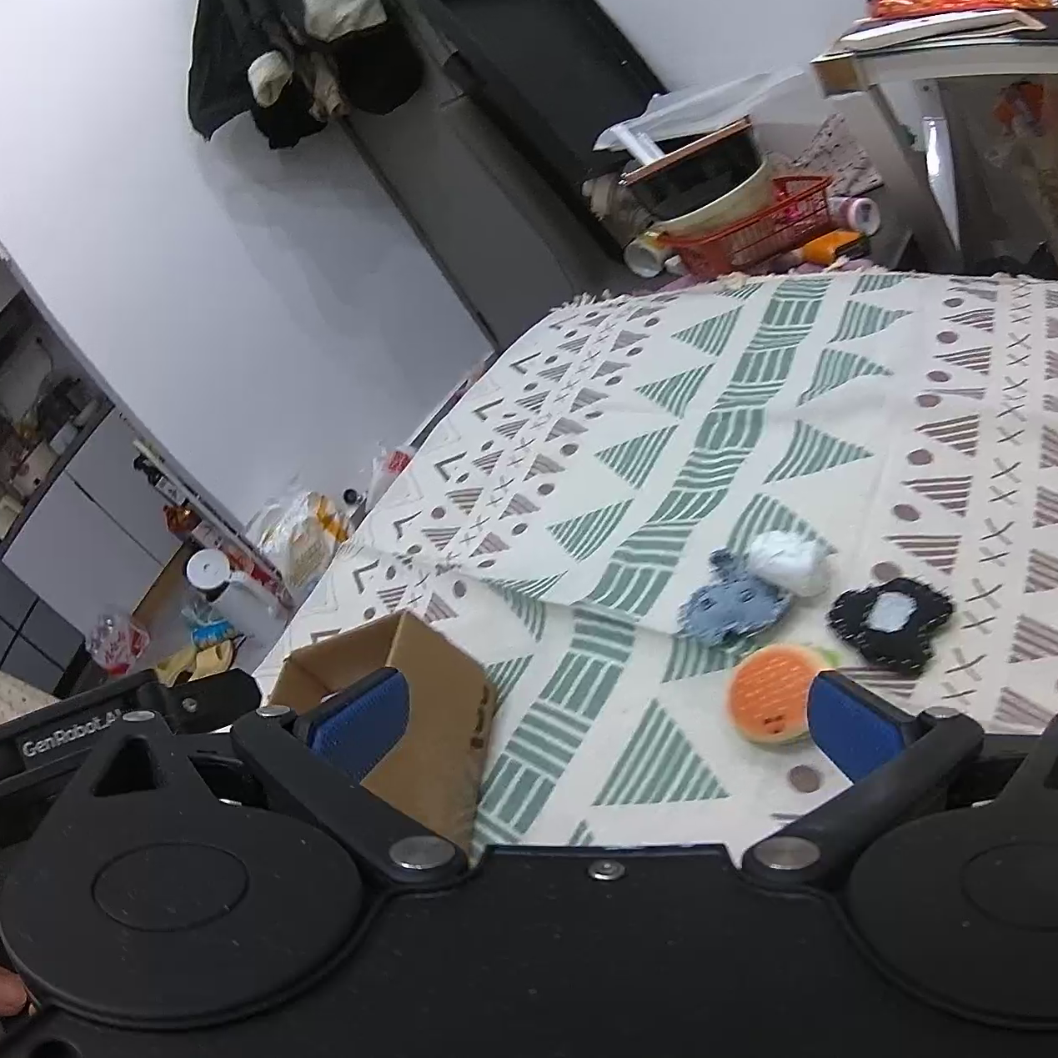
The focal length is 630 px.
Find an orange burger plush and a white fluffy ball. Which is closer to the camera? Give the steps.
Orange burger plush: at (769, 695), depth ≈ 28.3 cm
White fluffy ball: at (789, 562), depth ≈ 32.4 cm
Depths: 28.3 < 32.4
Closer: orange burger plush
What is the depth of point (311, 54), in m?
0.961
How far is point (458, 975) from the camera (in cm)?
4.0
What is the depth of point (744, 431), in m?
0.482
